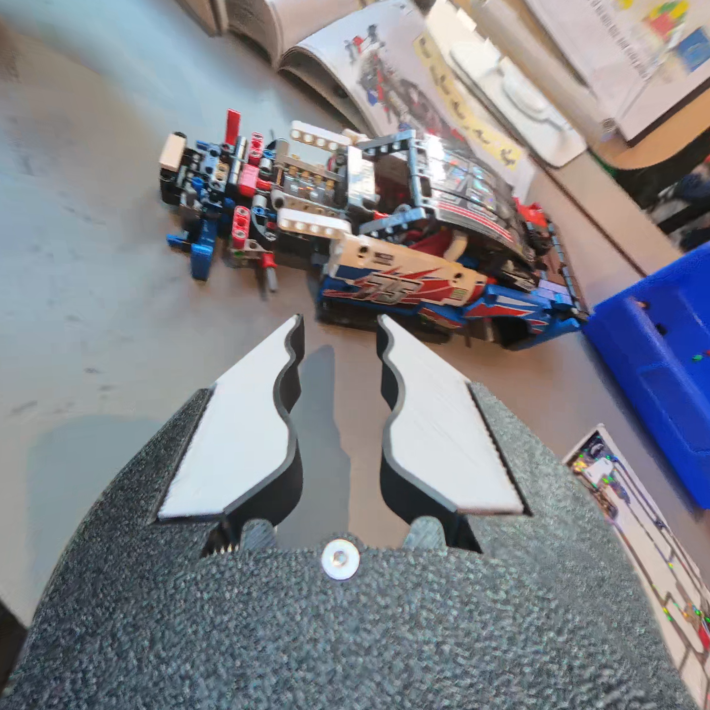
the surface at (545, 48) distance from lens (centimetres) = 34.9
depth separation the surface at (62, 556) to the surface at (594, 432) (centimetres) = 15.9
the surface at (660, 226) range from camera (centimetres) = 156.8
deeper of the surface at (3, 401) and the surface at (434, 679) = surface at (3, 401)
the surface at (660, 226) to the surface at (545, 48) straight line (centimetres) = 174.9
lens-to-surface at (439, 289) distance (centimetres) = 20.0
